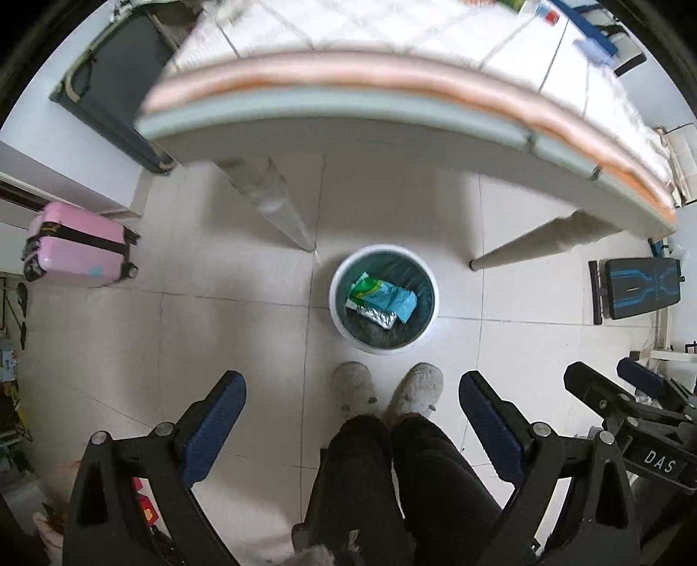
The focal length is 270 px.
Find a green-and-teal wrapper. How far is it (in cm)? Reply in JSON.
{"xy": [381, 294], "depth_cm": 72.4}
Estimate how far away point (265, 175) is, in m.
0.35
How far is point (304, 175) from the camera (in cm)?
93.0
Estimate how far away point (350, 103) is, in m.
0.17
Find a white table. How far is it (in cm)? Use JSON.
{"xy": [392, 117], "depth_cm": 17.7}
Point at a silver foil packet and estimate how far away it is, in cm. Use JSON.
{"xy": [376, 316], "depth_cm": 72.1}
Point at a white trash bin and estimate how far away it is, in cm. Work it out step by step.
Location: (337, 304)
Edges: (344, 337), (420, 260)
Span in the image = √((420 − 344)² + (337 − 260)²) = 108 px
Real span ≈ 25.9 cm
Distance from the camera = focal length × real span / span in the image = 270 × 25.9 / 108 = 64.8 cm
